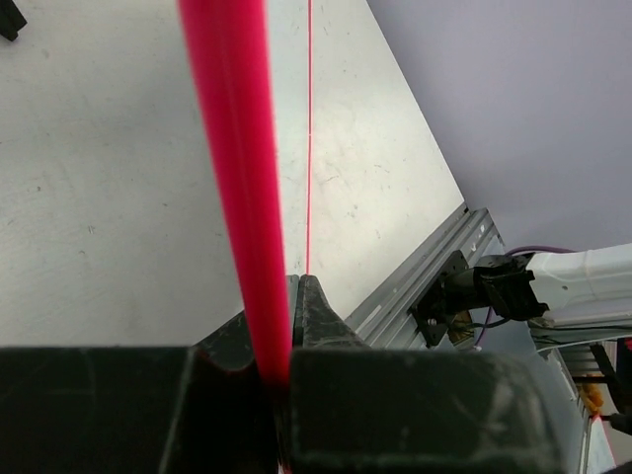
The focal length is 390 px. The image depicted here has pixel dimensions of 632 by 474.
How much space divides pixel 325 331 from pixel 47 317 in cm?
25.7

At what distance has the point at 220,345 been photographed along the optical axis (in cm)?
8.1

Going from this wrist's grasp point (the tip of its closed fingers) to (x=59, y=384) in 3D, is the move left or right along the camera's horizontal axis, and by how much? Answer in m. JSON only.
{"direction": "left", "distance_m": 0.016}

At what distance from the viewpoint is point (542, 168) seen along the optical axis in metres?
0.730

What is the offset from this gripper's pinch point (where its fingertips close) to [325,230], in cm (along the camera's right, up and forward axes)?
(2.6, 2.9, 32.8)

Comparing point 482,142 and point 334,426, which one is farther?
point 482,142

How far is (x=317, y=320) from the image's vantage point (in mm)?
97

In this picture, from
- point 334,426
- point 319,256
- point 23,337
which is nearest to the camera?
point 334,426

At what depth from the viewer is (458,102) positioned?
2.512 ft

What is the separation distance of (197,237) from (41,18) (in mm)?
220

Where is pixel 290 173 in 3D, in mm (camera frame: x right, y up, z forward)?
(-21, 80, 464)

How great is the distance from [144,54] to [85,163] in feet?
0.446

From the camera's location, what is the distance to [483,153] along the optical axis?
2.558ft

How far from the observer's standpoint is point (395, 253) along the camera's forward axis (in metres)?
0.565

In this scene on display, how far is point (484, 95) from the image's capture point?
735 millimetres

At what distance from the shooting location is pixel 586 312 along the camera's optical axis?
0.781 m

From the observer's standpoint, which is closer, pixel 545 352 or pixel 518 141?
pixel 518 141

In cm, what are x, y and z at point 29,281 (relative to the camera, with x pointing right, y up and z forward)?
(-19.3, -2.8, 26.4)

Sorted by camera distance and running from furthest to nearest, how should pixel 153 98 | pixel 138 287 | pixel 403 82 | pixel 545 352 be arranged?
pixel 545 352, pixel 403 82, pixel 153 98, pixel 138 287

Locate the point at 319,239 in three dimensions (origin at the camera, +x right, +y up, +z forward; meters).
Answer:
(0.013, 0.002, 0.467)

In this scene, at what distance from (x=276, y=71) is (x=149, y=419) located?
0.517 meters

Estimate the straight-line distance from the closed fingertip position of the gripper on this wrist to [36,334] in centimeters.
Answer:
21.5

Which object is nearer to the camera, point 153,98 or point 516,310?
point 153,98

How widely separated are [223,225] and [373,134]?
331 millimetres

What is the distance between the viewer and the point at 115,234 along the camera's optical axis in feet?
1.020

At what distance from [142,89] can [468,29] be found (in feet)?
2.024

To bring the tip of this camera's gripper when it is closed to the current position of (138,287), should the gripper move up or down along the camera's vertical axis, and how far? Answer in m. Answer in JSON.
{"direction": "down", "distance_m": 0.021}
